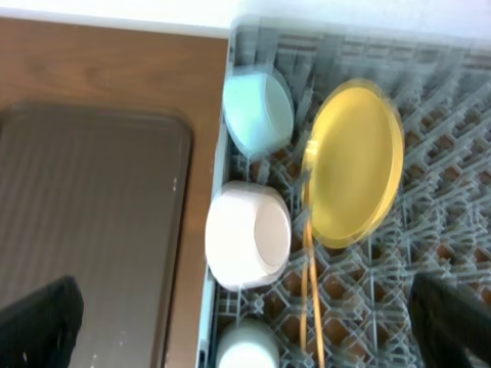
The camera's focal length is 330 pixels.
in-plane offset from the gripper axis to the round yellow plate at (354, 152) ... 5.4 in right, then 2.4 in down
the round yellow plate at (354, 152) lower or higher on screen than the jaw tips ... higher
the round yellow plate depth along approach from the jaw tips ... 12.1 in
